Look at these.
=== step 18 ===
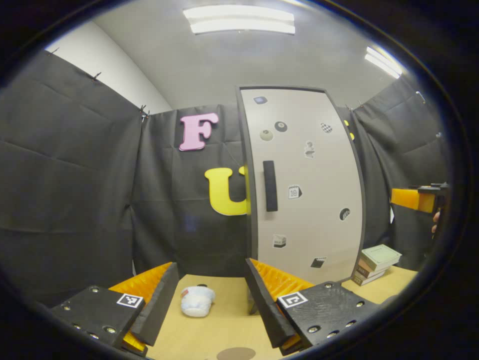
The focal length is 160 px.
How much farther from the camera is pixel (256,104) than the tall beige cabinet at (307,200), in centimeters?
9.9 cm
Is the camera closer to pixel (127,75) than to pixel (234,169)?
no
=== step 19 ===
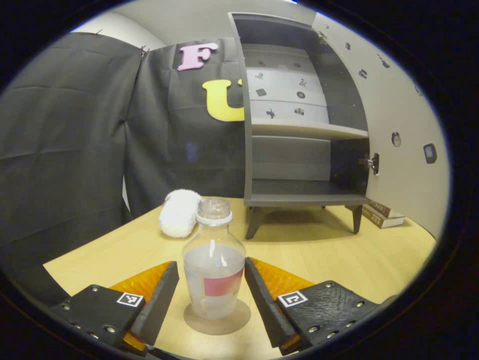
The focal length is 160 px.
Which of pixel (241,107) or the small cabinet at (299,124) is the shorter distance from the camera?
the small cabinet at (299,124)
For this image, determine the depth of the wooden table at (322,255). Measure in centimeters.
35.1 cm
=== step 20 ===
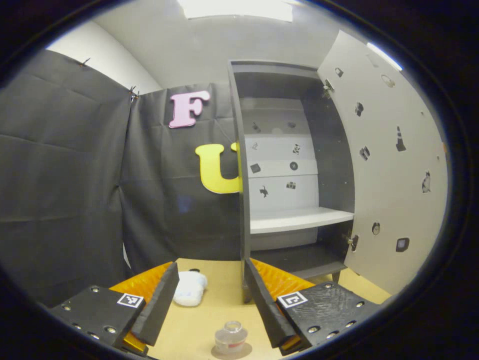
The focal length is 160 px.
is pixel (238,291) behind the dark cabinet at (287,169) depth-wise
no
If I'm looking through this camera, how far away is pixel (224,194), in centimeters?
94.8 cm
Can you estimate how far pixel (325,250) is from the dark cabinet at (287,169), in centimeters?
47.8 cm
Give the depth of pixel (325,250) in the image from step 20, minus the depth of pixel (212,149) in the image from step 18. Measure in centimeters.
-51.8 cm
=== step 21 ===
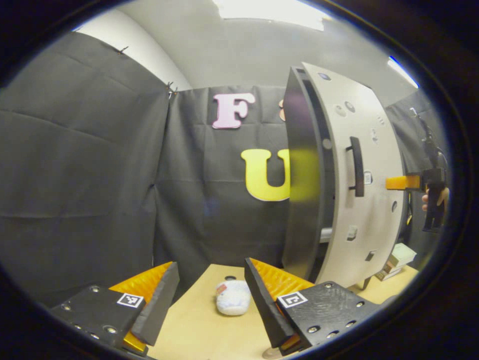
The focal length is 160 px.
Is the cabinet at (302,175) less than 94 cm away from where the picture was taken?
yes
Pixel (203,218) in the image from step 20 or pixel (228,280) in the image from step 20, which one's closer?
pixel (228,280) in the image from step 20
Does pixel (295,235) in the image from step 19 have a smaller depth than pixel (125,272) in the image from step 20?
yes
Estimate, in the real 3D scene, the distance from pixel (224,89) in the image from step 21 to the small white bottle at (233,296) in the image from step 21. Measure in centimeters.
148.4 cm
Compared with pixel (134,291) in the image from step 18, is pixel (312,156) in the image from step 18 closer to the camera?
no
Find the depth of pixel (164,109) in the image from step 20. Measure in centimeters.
101.6 cm
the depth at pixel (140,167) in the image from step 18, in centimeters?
103.7 cm
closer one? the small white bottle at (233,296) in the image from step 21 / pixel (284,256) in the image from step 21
the small white bottle at (233,296) in the image from step 21
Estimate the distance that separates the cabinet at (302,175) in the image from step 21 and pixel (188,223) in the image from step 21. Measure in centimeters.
73.9 cm
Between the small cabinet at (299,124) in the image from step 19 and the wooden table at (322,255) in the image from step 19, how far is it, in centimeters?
38.8 cm
